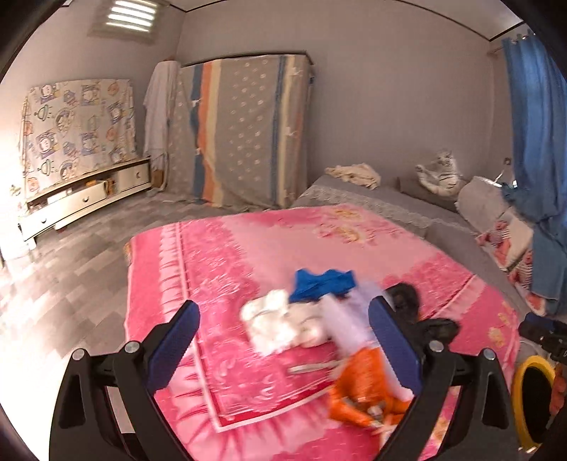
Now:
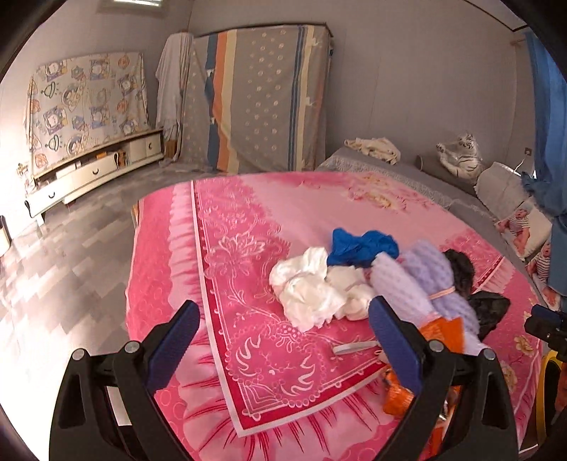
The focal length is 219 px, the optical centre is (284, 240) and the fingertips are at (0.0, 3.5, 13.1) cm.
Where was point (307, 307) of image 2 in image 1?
[267, 338]
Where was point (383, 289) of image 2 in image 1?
[330, 322]
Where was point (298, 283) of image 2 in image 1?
[261, 320]
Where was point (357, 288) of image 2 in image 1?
[310, 322]
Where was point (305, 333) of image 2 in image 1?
[267, 357]
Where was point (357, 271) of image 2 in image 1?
[313, 307]
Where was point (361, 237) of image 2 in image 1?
[320, 276]
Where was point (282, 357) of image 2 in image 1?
[250, 375]
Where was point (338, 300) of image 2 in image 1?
[291, 333]
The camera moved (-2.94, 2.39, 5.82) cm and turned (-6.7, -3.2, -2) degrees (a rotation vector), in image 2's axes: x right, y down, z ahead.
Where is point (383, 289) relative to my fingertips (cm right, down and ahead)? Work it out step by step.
Same point in image 1: (330, 322)
Lens distortion: too large to triangulate
Estimated depth ~ 17.6 cm
Right of the camera ~ 8.7 cm
Down from the camera ~ 4.3 cm
Offset = (right, down, depth) - fingertips = (8.7, 4.3, 17.6) - (0.0, 3.5, 13.1) = (8.7, 0.8, 4.5) cm
Between the fingers? no
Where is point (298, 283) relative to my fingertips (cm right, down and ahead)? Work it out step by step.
Same point in image 1: (261, 320)
Lens distortion: too large to triangulate
Estimated depth ~ 19.9 cm
Right of the camera = (x - centre x) * depth / focal length = (298 - 284) * 19.9 / 219 = 1.3 cm
Down from the camera = (y - centre y) * depth / focal length = (283 - 240) * 19.9 / 219 = 3.9 cm
Offset = (right, down, depth) - fingertips = (1.3, 3.9, 19.9) - (0.0, 3.5, 13.1) = (1.3, 0.4, 6.8) cm
Between the fingers? no
